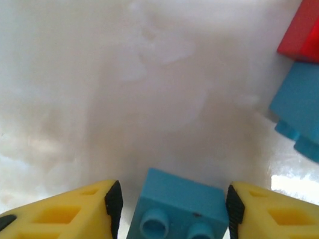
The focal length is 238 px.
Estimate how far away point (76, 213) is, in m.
0.07
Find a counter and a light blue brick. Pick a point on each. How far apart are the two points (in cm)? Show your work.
Counter: pixel (134, 80), depth ≈ 9.0 cm
Light blue brick: pixel (178, 210), depth ≈ 7.9 cm
Difference in the image plane ≈ 4.7 cm
Depth difference = 9.0 - 7.9 = 1.1 cm
Straight-line distance = √(difference in the image plane² + depth difference²) = √(4.7² + 1.1²) = 4.8 cm
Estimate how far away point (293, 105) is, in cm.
7.1
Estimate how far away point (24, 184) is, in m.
0.10
